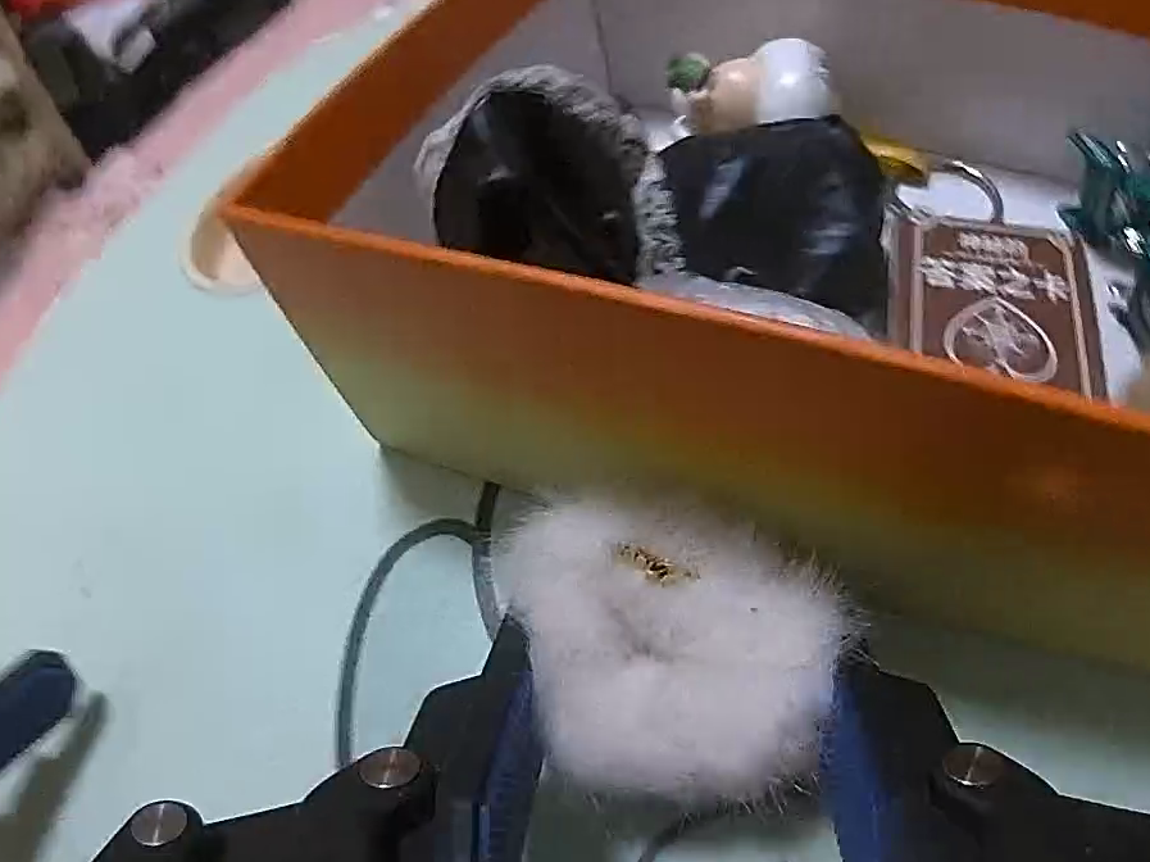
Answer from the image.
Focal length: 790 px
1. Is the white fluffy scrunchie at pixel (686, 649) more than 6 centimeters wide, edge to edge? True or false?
false
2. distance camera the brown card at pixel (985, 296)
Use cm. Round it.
13
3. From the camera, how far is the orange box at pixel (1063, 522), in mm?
87
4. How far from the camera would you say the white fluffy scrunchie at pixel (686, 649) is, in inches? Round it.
4
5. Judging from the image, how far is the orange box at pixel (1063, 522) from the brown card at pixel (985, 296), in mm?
59
